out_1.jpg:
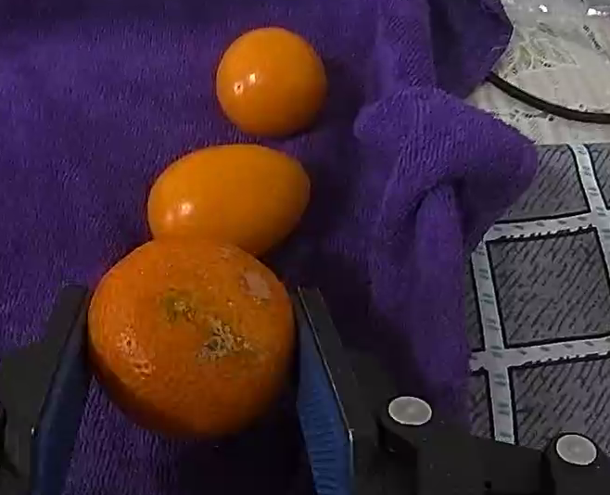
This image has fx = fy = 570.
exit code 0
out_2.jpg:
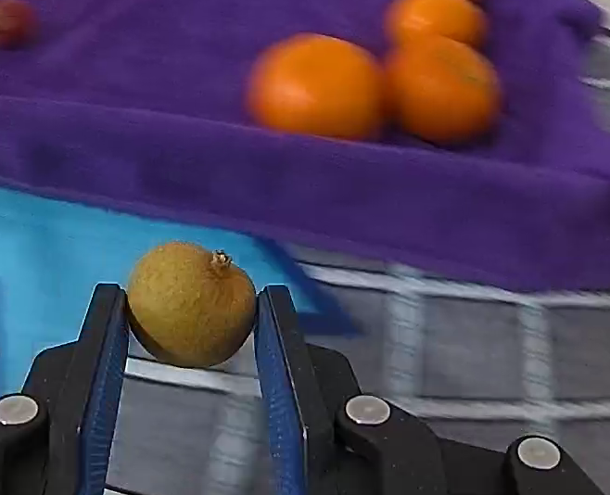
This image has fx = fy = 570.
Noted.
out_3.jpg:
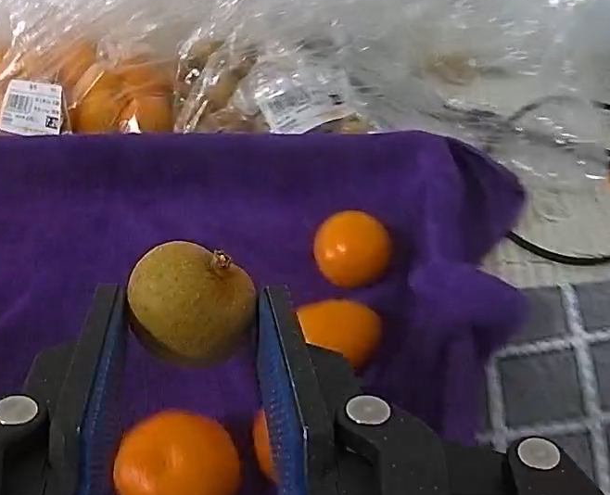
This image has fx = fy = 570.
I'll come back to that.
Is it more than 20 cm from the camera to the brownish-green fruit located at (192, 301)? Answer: No
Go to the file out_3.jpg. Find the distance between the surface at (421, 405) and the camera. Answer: The depth is 20.9 cm.
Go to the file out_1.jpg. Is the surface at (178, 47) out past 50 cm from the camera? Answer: No
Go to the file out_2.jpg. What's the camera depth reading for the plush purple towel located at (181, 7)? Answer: It's about 24.5 cm away.
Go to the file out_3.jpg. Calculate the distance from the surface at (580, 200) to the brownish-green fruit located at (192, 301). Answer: Looks like 25.8 cm.
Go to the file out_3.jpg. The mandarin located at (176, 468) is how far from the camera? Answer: 17.0 cm from the camera.
